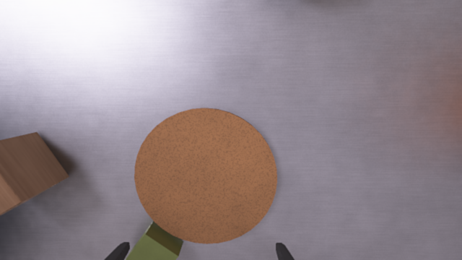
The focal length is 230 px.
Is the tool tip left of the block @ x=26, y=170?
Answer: No
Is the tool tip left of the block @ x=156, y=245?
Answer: No
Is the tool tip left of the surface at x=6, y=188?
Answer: No
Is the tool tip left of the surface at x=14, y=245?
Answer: No
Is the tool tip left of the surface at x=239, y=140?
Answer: Yes
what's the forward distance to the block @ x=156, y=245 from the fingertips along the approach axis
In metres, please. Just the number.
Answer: 0.053
